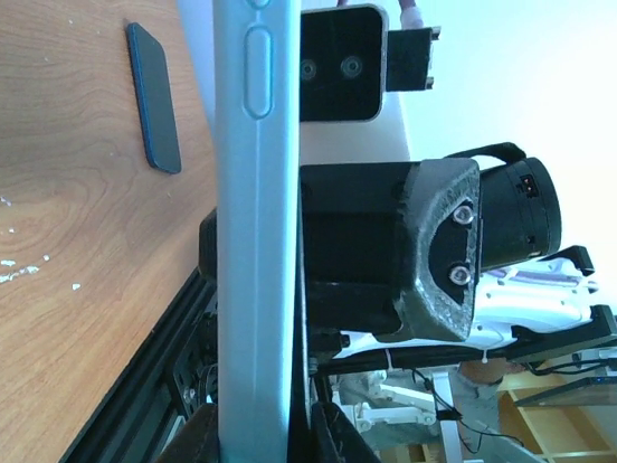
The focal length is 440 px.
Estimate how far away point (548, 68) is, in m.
0.595
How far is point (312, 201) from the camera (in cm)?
17.3
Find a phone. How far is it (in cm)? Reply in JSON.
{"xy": [149, 67], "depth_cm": 45.4}
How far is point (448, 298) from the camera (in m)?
0.144
